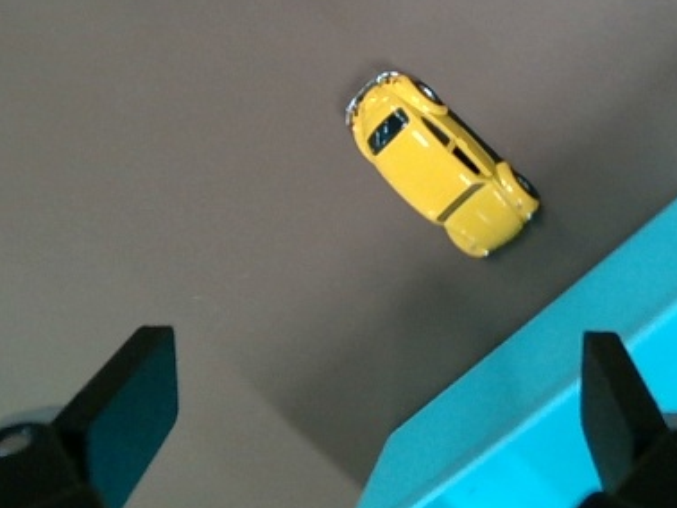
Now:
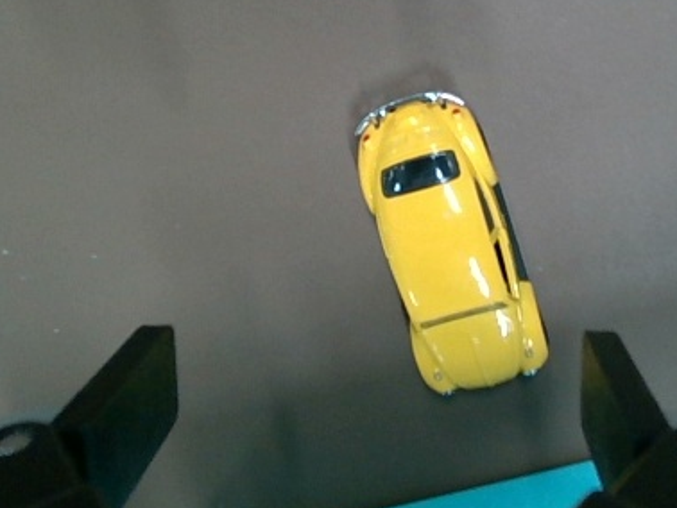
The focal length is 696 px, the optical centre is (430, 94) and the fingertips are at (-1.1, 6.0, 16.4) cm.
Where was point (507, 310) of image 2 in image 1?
[489, 186]
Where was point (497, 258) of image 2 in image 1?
[458, 158]
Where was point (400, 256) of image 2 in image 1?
[401, 186]
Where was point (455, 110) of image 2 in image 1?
[394, 80]
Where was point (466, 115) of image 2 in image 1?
[403, 80]
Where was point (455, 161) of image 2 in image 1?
[404, 113]
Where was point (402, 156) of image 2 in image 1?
[374, 125]
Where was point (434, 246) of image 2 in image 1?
[419, 170]
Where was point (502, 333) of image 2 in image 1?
[500, 201]
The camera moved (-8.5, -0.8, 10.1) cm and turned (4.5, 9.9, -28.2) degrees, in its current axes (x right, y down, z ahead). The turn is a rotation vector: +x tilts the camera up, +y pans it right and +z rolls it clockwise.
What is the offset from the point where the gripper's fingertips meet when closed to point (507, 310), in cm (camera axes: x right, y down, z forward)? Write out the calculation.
Same point in image 1: (489, 186)
Lens distortion: small
Without the rotation = (489, 186) rotated by (-4.5, -9.9, 28.2) degrees = (308, 229)
Disparity in x = 308 - 507 = -199 px
Pixels from centre = 308 - 430 = -122 px
Depth = (focal length × move right - pixels from centre × move ahead) / disparity = (696 × (-8.5) - (-122) × 10.1) / (-199) = (-5916 - (-1232.2)) / (-199) = -4683.8 / (-199) = 23.5 cm
Right of the camera = (x - centre x) × depth / focal length = (507 - 430) × 23.5 / 696 = 2.6 cm
Down from the camera = (y - centre y) × depth / focal length = (310 - 94) × 23.5 / 696 = 7.3 cm
Offset = (right, down, depth) - fingertips = (2.6, 7.3, 23.5) - (-1.1, 6.0, 16.4) = (3.7, 1.3, 7.1) cm
Between the fingers? no
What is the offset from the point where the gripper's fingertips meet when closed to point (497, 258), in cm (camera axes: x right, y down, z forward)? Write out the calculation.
Same point in image 1: (458, 158)
Lens distortion: small
Without the rotation = (458, 158) rotated by (-4.5, -9.9, 28.2) degrees = (294, 189)
Disparity in x = 294 - 497 = -203 px
Pixels from centre = 294 - 430 = -136 px
Depth = (focal length × move right - pixels from centre × move ahead) / disparity = (696 × (-8.5) - (-136) × 10.1) / (-203) = (-5916 - (-1373.6)) / (-203) = -4542.4 / (-203) = 22.4 cm
Right of the camera = (x - centre x) × depth / focal length = (497 - 430) × 22.4 / 696 = 2.2 cm
Down from the camera = (y - centre y) × depth / focal length = (258 - 94) × 22.4 / 696 = 5.3 cm
Offset = (right, down, depth) - fingertips = (2.2, 5.3, 22.4) - (-1.1, 6.0, 16.4) = (3.3, -0.7, 6.0) cm
Between the fingers? no
